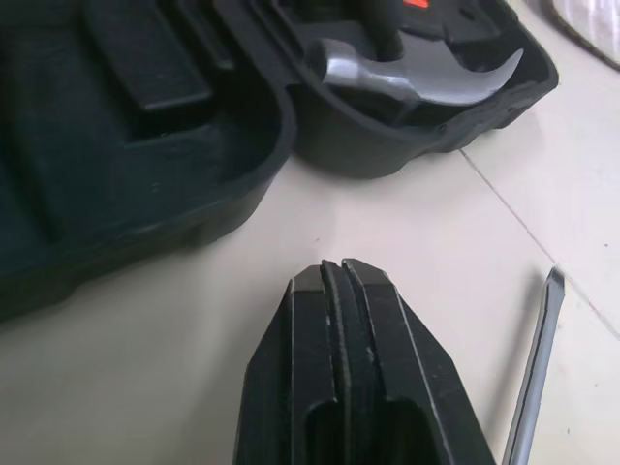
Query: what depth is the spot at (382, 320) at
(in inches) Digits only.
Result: 2.6
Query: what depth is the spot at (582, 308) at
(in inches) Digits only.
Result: 7.0
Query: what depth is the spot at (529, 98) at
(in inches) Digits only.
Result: 6.7
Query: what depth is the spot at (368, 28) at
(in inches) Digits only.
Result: 6.3
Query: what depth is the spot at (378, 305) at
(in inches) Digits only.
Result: 2.7
